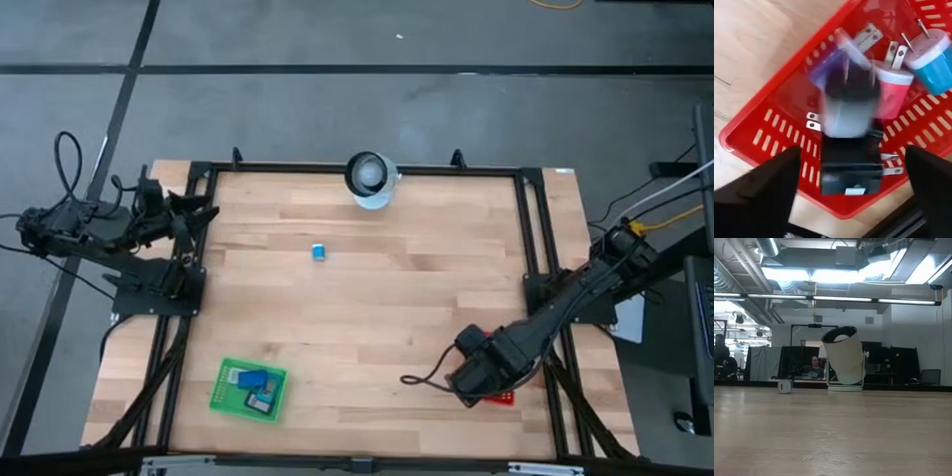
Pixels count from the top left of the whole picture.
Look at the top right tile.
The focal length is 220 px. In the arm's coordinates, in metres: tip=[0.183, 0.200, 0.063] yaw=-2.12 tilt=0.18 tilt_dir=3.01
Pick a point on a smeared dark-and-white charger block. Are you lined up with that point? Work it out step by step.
Smeared dark-and-white charger block: at (849, 106)
Spot straight below the gripper: (852, 137)
Gap right in the picture: about -0.003 m
Gap up in the picture: about 0.020 m
Picture right, in the arm's axes = (cos(yaw), sin(yaw)) = (cos(-2.12), sin(-2.12)) = (-0.522, -0.853)
Picture up, in the arm's axes = (-sin(yaw), cos(yaw)) = (0.853, -0.522)
Move = gap right * picture right + gap up * picture up = -0.003 * (-0.522, -0.853) + 0.020 * (0.853, -0.522) = (0.019, -0.008) m
Goal = tip + move = (0.183, 0.200) + (0.019, -0.008) = (0.202, 0.192) m
Length of the move = sqrt(0.019^2 + (-0.008)^2) = 0.021 m
Lined up (within 0.02 m)? 0.021 >= 0.02, so no
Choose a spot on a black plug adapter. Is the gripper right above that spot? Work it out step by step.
Black plug adapter: at (851, 173)
Spot straight below the gripper: (852, 137)
Gap right in the picture: about -0.002 m
Gap up in the picture: about -0.016 m
Picture right, in the arm's axes = (cos(yaw), sin(yaw)) = (cos(-2.12), sin(-2.12)) = (-0.522, -0.853)
Picture up, in the arm's axes = (-sin(yaw), cos(yaw)) = (0.853, -0.522)
Move = gap right * picture right + gap up * picture up = -0.002 * (-0.522, -0.853) + (-0.016) * (0.853, -0.522) = (-0.013, 0.010) m
Goal = tip + move = (0.183, 0.200) + (-0.013, 0.010) = (0.170, 0.210) m
Length of the move = sqrt((-0.013)^2 + 0.010^2) = 0.016 m
Lined up (within 0.02 m)? 0.016 < 0.02, so yes
